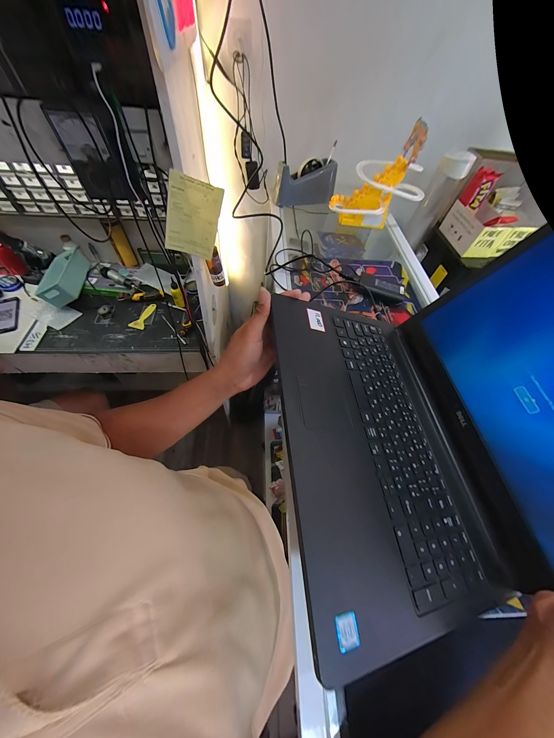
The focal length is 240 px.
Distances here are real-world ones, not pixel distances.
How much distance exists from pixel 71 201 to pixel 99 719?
3.195 feet

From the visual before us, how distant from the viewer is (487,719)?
0.644 feet

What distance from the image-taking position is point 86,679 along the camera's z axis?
10.8cm

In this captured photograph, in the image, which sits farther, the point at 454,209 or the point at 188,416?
the point at 454,209

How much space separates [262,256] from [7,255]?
2.850ft

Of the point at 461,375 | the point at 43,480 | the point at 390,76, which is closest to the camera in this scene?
the point at 43,480

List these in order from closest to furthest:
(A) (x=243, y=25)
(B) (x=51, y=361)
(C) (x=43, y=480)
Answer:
1. (C) (x=43, y=480)
2. (A) (x=243, y=25)
3. (B) (x=51, y=361)

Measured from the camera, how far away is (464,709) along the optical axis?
20.9 centimetres

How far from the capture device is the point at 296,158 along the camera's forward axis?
75.6 cm

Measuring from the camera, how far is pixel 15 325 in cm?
75.1

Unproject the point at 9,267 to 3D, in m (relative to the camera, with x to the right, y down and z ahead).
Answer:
(-0.909, -0.344, 0.813)

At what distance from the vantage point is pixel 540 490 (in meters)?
0.269

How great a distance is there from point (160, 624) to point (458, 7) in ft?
3.694

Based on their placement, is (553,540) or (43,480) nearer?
(43,480)

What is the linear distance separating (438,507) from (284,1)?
987 mm

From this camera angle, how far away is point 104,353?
0.747m

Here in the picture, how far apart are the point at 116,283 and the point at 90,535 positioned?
93.6 cm

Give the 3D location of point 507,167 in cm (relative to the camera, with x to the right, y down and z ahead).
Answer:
(68.9, -60.1, 71.3)

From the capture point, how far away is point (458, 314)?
36.1 centimetres

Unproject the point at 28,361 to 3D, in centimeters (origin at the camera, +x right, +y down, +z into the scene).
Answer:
(-76.8, -2.4, 74.0)

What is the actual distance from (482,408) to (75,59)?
2.347 ft

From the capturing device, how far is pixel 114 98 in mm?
439
